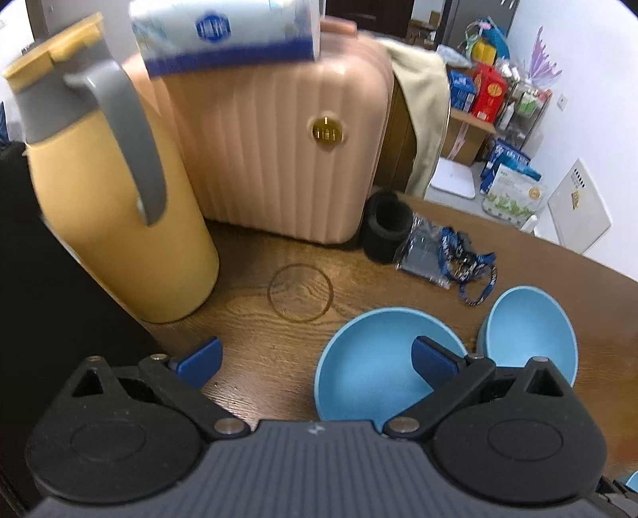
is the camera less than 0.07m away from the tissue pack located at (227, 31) No
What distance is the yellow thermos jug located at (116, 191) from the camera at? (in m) 0.161m
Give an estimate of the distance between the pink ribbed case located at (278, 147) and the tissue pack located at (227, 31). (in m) 0.119m
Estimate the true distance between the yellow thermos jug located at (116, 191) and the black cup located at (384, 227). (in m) 0.292m
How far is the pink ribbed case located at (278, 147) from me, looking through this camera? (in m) 0.252m
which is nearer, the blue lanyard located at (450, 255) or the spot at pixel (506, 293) The spot at pixel (506, 293)
